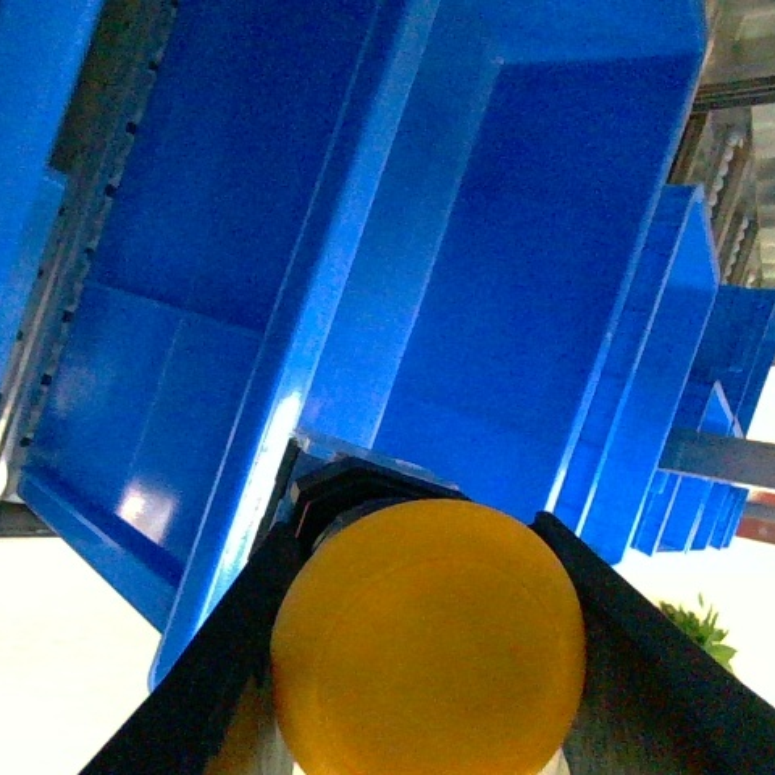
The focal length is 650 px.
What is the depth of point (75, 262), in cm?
36.0
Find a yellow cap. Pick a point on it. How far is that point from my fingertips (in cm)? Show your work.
Where the fingertips would meet: at (397, 534), depth: about 10.2 cm
Yellow cap: at (430, 641), depth: about 7.3 cm
Ahead = object depth - fingertip depth = 7.3 - 10.2 = -2.9 cm
Right of the fingertips: about 0.1 cm
Down from the fingertips: about 0.6 cm
Total distance = sqrt(ahead^2 + right^2 + down^2) = sqrt((-2.9)^2 + 0.1^2 + 0.6^2) = 3.0 cm
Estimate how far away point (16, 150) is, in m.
0.133
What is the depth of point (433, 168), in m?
0.534
